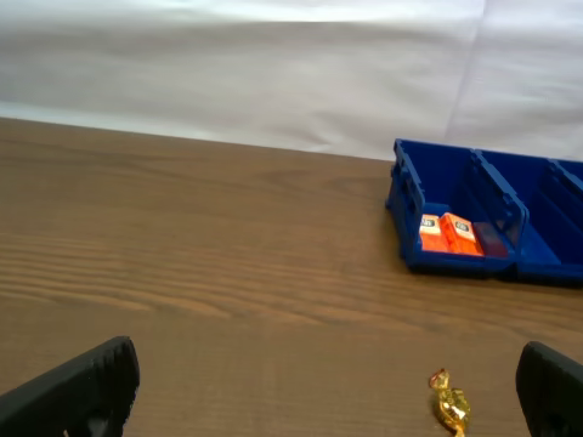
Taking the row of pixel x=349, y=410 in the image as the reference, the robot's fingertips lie above it.
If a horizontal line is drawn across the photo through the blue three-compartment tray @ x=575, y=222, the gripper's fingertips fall below it.
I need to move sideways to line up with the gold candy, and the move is 8 cm to the right.
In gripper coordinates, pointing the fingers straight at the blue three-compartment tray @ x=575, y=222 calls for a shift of 27 cm to the right and 12 cm down.
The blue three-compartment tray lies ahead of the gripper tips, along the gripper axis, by 31 cm.
